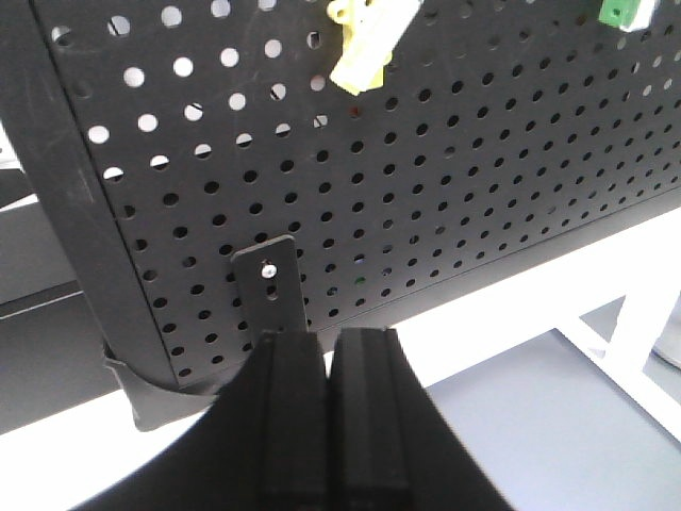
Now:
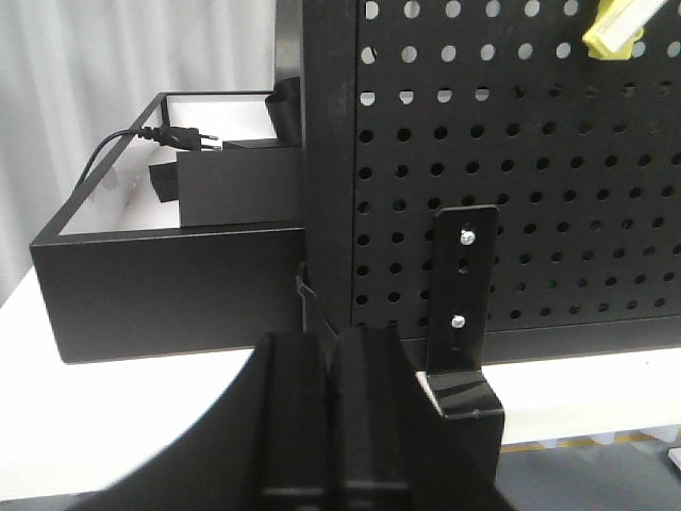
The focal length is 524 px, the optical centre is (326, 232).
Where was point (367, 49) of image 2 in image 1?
[94, 129]
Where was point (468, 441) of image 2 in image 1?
hidden
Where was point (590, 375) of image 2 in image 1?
[409, 341]
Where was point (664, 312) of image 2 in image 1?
[464, 269]
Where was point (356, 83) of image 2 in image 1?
[95, 165]
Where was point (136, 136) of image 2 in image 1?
out of view
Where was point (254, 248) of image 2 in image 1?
[46, 321]
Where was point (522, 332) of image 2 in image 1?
[344, 323]
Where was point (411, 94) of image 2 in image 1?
[164, 159]
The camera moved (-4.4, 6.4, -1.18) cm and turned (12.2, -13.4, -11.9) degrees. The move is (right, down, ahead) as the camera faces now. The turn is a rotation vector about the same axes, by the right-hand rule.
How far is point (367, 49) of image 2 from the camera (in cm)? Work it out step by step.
In image 1: (94, 129)
Lens distortion: small
Corrected for the turn = (94, 129) rotated by (-12.2, 13.4, 11.9) degrees = (245, 215)
Disparity in y = 215 − 49 = 166 px
Pixels from centre = 215 − 232 = -17 px
Depth = (focal length × move down − pixels from centre × move ahead) / disparity = (524 × 6.4 − (-17) × (-1.18)) / 166 = (3353.6 − 20.06) / 166 = 3333.54 / 166 = 20.1 cm
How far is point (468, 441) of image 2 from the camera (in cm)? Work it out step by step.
In image 1: hidden, so can't triangulate
Depth ≈ 25.3 cm
